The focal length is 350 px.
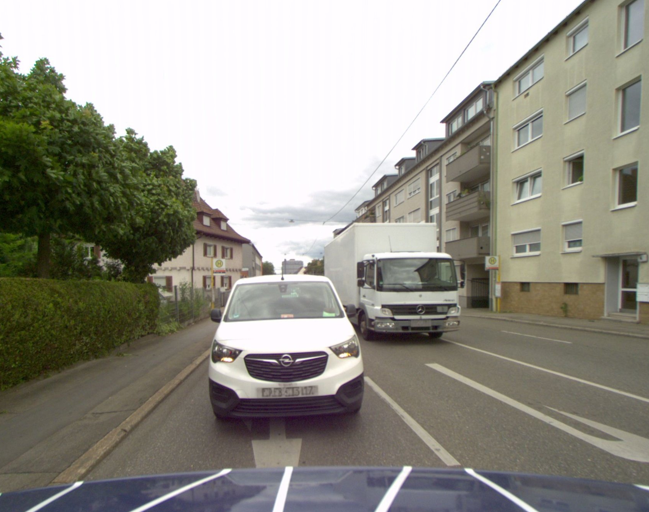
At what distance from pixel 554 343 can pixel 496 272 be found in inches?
475

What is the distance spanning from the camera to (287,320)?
4.81 meters

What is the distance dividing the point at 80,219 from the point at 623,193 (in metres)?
18.4

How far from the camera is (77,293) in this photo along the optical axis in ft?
20.0

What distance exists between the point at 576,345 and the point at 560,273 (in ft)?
27.0

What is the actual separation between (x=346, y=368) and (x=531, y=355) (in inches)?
260

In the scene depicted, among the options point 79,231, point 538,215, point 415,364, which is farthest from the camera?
point 538,215

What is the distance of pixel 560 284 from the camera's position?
17.4m

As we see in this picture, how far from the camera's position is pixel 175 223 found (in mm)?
9457

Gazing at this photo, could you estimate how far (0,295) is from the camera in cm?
428

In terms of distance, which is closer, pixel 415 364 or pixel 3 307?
pixel 3 307

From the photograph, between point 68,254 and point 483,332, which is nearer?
point 68,254

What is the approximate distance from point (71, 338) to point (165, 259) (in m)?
4.60

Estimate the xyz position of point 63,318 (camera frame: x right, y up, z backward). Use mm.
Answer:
(-4399, -1039, -5372)

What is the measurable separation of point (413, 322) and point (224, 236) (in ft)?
82.2

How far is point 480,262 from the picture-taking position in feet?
78.1

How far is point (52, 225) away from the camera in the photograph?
5341mm

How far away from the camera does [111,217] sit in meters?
6.14

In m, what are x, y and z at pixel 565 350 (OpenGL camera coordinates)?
(6.00, -2.43, -9.34)

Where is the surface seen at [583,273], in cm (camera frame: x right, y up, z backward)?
(1085, -86, -1613)

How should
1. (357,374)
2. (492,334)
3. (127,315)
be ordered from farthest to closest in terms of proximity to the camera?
(492,334), (127,315), (357,374)

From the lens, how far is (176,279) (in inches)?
1106

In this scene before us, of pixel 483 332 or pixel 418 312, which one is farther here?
pixel 483 332
